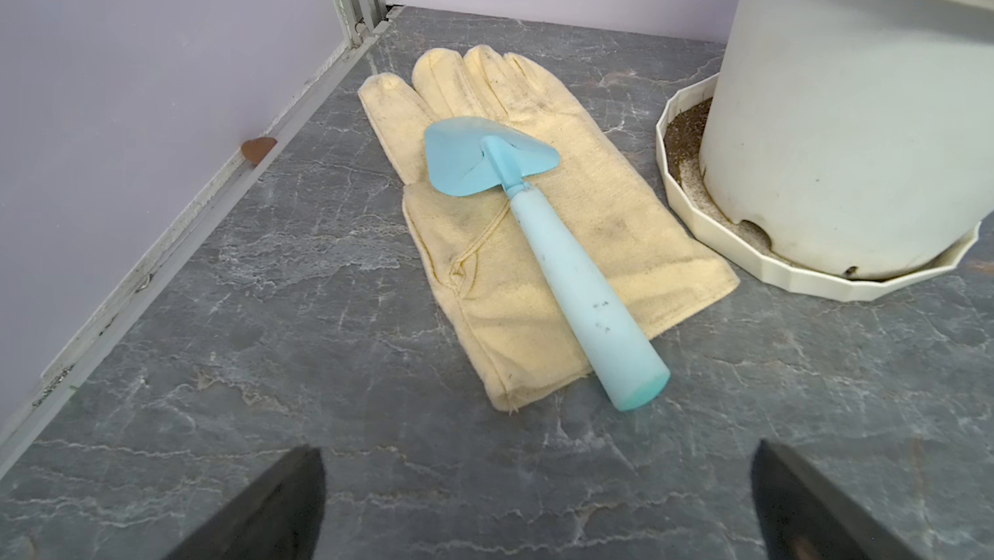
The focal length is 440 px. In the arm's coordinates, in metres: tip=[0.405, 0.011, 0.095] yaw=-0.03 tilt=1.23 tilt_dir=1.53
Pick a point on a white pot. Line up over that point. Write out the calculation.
White pot: pixel (924, 64)
Where the gripper would land: (528, 549)
Gap right in the image ≈ 0.126 m
Gap up in the image ≈ 0.101 m
Image right, in the arm's axes = (cos(yaw), sin(yaw)) = (cos(-0.03), sin(-0.03)) = (1.000, -0.030)
Image up, in the arm's axes = (-sin(yaw), cos(yaw)) = (0.030, 1.000)
Move = gap right · image right + gap up · image up = 0.126 · (1.000, -0.030) + 0.101 · (0.030, 1.000) = (0.129, 0.097) m
New position = tip + move = (0.405, 0.011) + (0.129, 0.097) = (0.534, 0.108) m
Distance to move = √(0.129² + 0.097²) = 0.161 m
Lined up before moving (within 0.02 m)? 0.161 ≥ 0.02, so no
